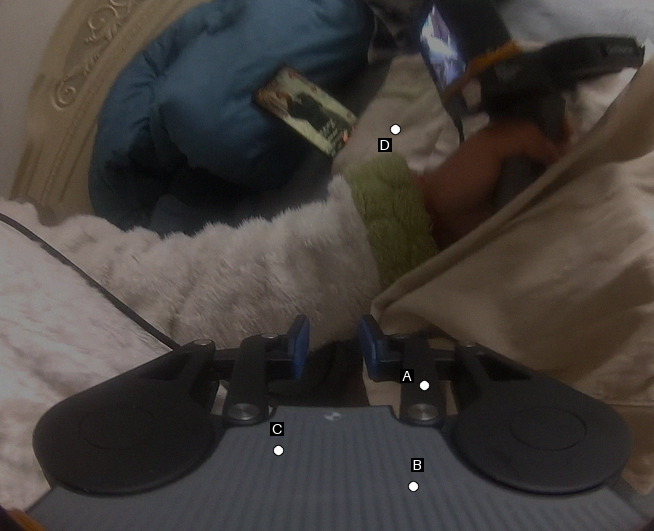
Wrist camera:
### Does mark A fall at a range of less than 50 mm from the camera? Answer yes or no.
No.

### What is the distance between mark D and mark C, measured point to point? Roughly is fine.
Around 322 mm.

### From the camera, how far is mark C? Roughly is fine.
Around 51 mm.

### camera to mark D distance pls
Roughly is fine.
Around 298 mm.

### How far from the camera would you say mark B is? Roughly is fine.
Around 42 mm.

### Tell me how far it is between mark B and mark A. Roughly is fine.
Around 33 mm.

